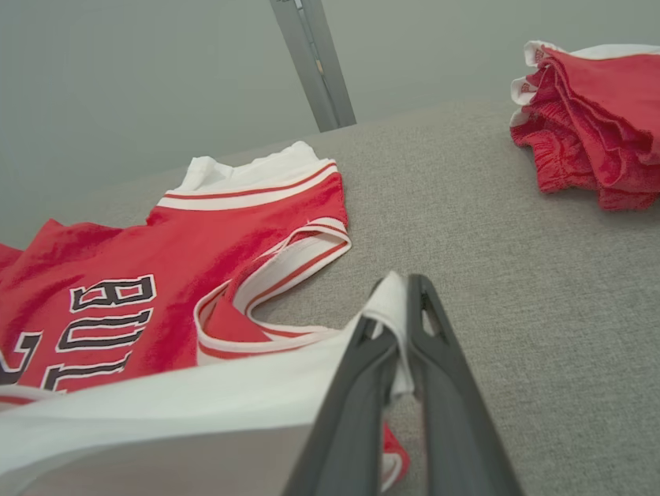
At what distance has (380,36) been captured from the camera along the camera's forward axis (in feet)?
2.163

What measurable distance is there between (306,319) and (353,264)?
0.147 feet

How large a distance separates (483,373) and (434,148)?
8.33 inches

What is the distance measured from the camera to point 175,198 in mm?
345

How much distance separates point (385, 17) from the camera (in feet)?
2.099

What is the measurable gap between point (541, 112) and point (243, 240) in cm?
21.8

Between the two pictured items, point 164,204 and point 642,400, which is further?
point 164,204

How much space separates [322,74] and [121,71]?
1.146 feet

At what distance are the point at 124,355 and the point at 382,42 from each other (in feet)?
2.068

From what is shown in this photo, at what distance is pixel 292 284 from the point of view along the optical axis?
241 millimetres

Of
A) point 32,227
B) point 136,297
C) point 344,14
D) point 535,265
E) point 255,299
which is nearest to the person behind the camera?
point 535,265

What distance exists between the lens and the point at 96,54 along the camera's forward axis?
71.8 cm

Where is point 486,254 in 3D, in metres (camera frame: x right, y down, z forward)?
(0.089, 0.004, 0.211)

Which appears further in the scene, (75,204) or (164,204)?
(75,204)

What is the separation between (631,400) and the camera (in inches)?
5.34

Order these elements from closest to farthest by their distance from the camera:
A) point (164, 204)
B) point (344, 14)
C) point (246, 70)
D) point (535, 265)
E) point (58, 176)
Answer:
point (535, 265) → point (164, 204) → point (344, 14) → point (246, 70) → point (58, 176)

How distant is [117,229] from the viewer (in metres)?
0.352

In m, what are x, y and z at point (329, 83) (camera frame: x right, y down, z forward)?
(0.000, -0.300, 0.720)

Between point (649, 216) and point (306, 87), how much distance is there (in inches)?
25.20

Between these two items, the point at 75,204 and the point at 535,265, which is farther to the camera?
the point at 75,204

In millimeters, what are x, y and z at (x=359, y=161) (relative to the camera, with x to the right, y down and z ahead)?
(26, -76, 343)

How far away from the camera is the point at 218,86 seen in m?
0.735

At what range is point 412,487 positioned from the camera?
14.3 centimetres
